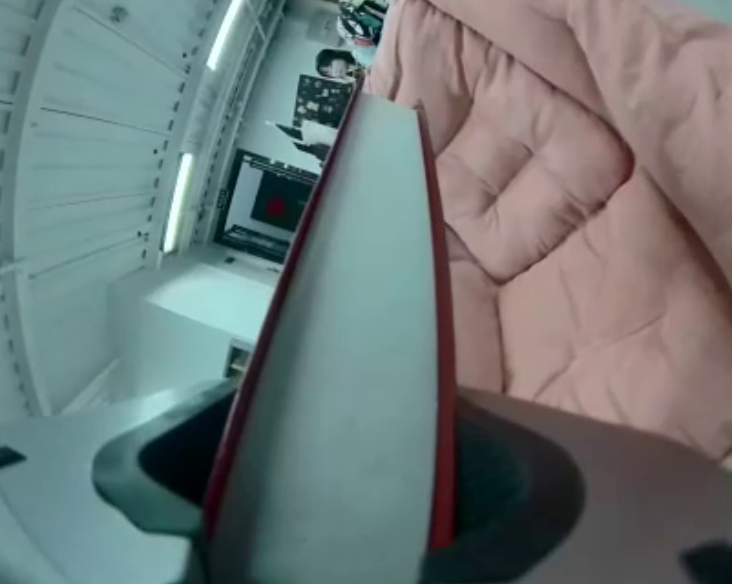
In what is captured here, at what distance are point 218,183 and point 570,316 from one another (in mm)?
4478

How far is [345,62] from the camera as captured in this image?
4.464 ft

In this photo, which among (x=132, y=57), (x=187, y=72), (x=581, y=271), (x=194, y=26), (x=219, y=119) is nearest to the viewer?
(x=581, y=271)

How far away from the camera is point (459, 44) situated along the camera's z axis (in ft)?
1.071

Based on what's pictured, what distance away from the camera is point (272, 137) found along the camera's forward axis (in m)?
3.627

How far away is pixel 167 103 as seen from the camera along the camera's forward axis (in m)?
1.978

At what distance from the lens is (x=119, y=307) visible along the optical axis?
7.476 ft

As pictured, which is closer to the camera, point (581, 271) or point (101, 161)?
point (581, 271)

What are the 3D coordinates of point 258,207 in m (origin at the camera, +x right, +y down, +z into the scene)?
(-1.801, -1.400, 4.195)

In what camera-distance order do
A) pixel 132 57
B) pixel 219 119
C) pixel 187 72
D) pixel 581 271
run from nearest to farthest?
pixel 581 271
pixel 132 57
pixel 187 72
pixel 219 119

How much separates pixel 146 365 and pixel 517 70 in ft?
12.025

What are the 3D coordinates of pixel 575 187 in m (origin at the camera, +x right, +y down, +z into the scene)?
(0.330, -0.147, 0.357)

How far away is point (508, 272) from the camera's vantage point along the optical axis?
50.8 cm

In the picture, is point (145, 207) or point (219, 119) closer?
point (145, 207)

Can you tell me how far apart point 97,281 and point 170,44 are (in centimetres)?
251.2

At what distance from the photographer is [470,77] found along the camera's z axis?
359mm

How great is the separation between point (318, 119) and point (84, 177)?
2.010m

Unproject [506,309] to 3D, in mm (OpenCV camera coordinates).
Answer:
(259, 37, 492)

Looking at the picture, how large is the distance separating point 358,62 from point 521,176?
1439 mm

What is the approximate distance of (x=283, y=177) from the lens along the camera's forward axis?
13.419 ft

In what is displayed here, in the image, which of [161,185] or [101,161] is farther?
[161,185]

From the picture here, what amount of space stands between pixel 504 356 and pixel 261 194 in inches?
177.39

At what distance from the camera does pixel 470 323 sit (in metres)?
0.476
